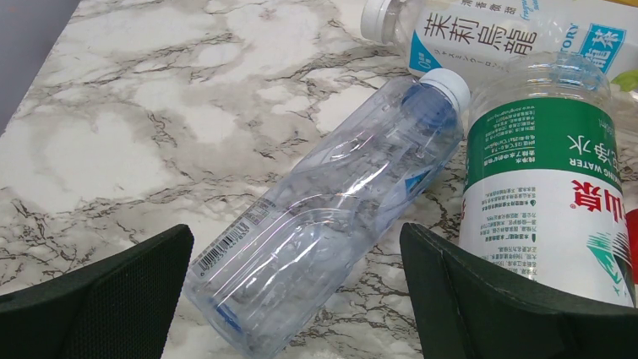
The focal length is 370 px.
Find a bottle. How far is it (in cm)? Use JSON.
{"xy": [265, 274], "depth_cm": 15.9}
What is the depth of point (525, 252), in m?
0.132
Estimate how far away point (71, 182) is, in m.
0.244
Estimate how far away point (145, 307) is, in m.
0.109
